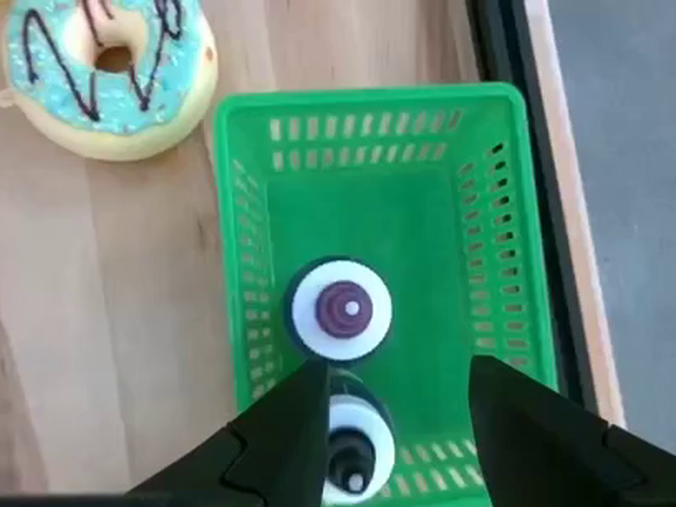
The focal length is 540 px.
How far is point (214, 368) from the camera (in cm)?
23.3
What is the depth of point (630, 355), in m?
1.13
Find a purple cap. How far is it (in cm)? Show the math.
Pixel: (342, 305)
Opposite edges: (344, 282), (344, 338)
Size in pixels = 338 - 282 = 56 px
Actual size ≈ 1.5 cm
Distance from the camera = focal length · actual size / size in pixels = 540 · 1.5 / 56 = 14.5 cm
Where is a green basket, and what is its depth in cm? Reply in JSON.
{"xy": [371, 174], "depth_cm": 24.4}
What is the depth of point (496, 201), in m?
0.21
